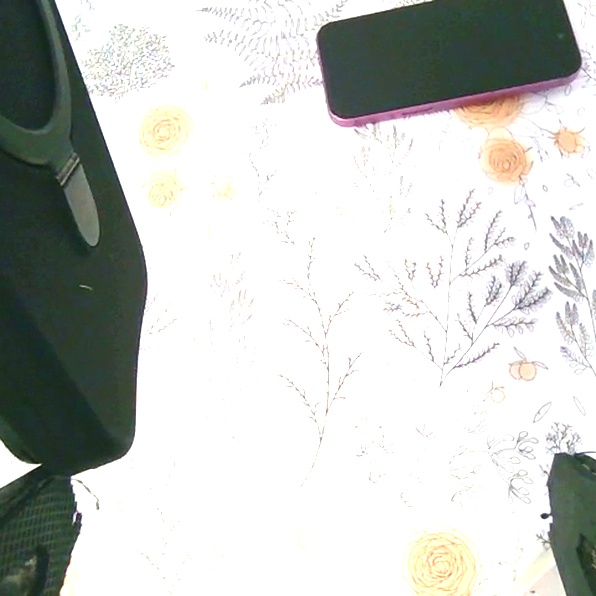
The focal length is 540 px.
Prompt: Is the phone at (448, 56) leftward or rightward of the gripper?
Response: right

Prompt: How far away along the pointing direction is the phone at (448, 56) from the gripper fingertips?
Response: 275 millimetres

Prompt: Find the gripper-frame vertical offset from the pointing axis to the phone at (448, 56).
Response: 69 millimetres up

